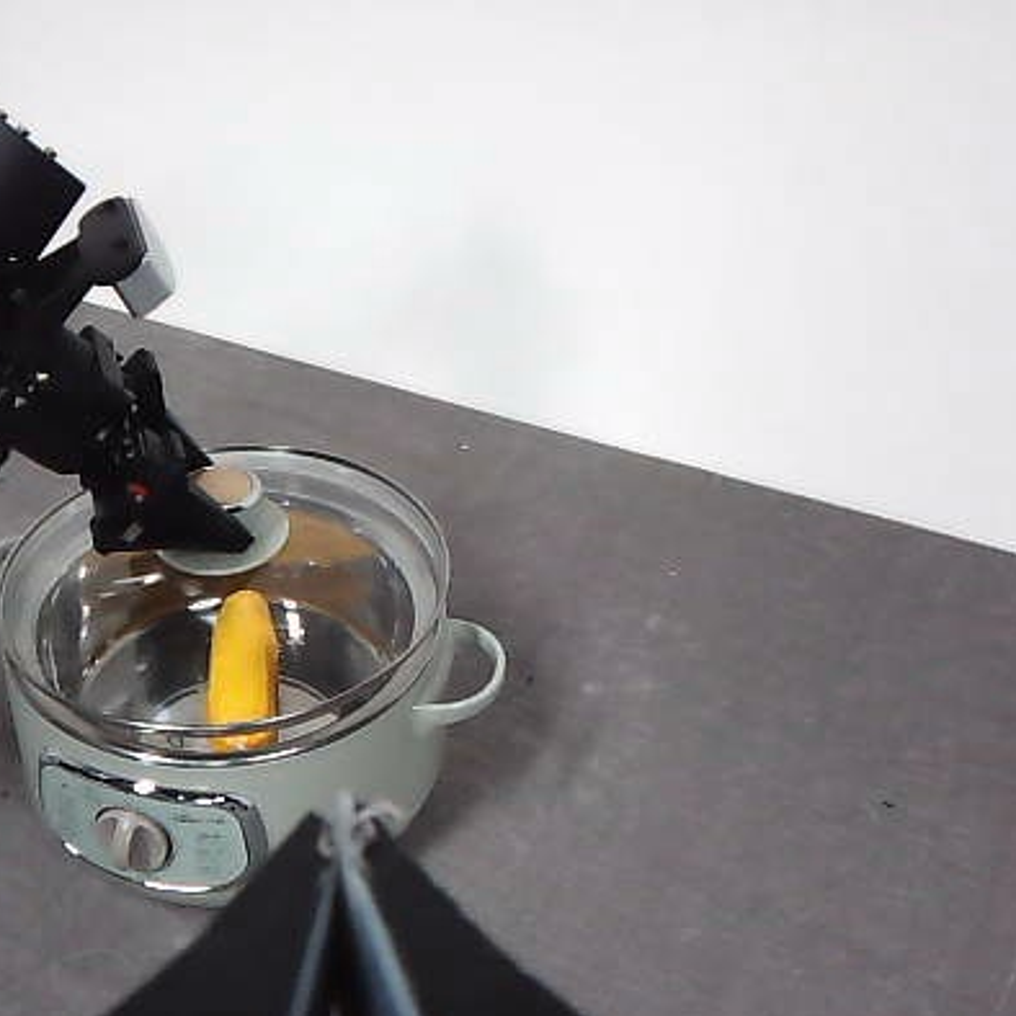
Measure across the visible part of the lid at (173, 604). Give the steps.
Real span ~ 23.6 cm
Opposite edges: (1, 604), (442, 604)
Span in the image = 442 - 1 = 441 px
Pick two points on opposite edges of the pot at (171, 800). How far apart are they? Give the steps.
Real span ~ 24.1 cm
Opposite edges: (20, 753), (447, 576)
Span in the image = sqrt((447 - 20)**2 + (753 - 576)**2) = 462 px
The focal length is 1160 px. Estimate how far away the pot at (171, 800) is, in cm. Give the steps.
Distance = focal length * real span / span in the image = 1160 * 24.1 / 462 = 60.5 cm
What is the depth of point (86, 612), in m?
0.673
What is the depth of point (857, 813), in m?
0.687
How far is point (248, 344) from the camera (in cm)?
107.3
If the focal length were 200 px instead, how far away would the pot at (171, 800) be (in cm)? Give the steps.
Distance = focal length * real span / span in the image = 200 * 24.1 / 462 = 10.4 cm
